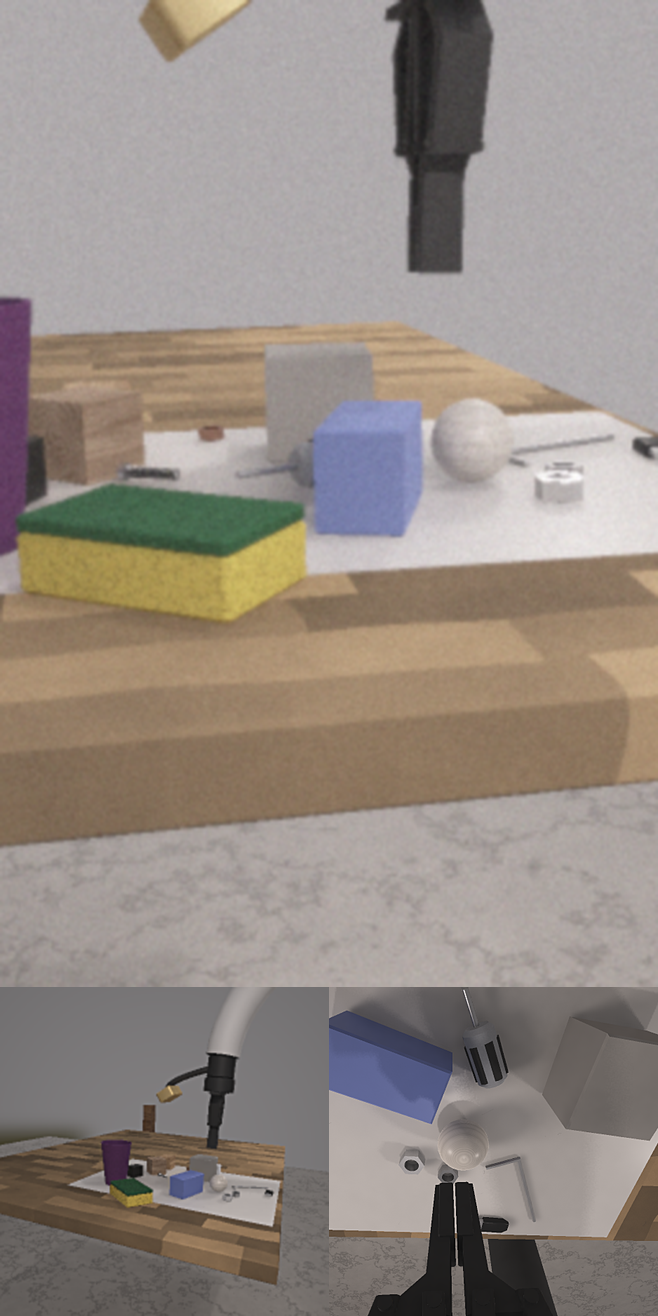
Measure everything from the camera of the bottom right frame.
1. how far left-right is the block @ (382, 1066) relative to the hand
Roughly is fine.
Left: 4 centimetres
2. Is the screwdriver @ (483, 1048) on the gripper's line, within 4 centimetres?
No
3. Compute the depth of the ball @ (463, 1144) in camera coordinates. Roughly is fine.
20 centimetres
4. Along the direction of approach, how far does the nut @ (411, 1167) lie ahead of the tips? Roughly is fine.
10 centimetres
5. How far is the nut @ (411, 1167) displaced sideways from the gripper fingers? Roughly is fine.
Left: 4 centimetres
